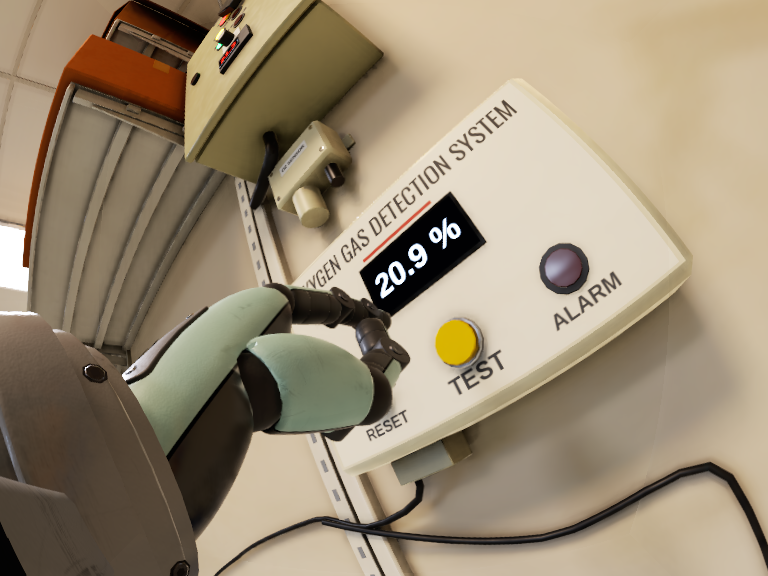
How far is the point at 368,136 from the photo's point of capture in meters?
0.47

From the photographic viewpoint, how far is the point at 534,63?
0.33 meters

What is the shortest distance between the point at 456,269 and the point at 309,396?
0.613 feet

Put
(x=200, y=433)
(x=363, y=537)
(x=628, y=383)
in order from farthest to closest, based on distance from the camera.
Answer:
(x=363, y=537), (x=628, y=383), (x=200, y=433)

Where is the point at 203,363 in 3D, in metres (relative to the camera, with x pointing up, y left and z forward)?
(-0.015, 0.035, 0.064)

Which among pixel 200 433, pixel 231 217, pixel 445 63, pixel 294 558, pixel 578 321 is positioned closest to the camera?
pixel 200 433

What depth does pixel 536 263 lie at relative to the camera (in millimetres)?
214

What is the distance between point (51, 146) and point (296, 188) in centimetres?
52.3

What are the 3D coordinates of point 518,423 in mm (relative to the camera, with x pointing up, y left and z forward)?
(-122, -121, 297)

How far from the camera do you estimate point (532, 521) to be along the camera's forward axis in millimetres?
268

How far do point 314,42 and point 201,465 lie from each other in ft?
1.72

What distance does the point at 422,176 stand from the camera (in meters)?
0.28

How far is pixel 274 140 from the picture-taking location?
501mm

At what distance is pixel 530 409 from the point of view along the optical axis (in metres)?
0.29

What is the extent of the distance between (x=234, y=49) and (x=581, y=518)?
0.72 metres

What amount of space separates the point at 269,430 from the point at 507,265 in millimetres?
188

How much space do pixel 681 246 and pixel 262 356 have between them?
0.726 ft

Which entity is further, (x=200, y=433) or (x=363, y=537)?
(x=363, y=537)

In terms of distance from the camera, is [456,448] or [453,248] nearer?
[453,248]

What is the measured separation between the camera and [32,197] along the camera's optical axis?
51.0 centimetres

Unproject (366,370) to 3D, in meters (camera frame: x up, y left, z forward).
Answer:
(-0.023, 0.005, 0.099)

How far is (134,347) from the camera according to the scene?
1.04m

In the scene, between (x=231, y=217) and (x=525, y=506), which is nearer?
(x=525, y=506)
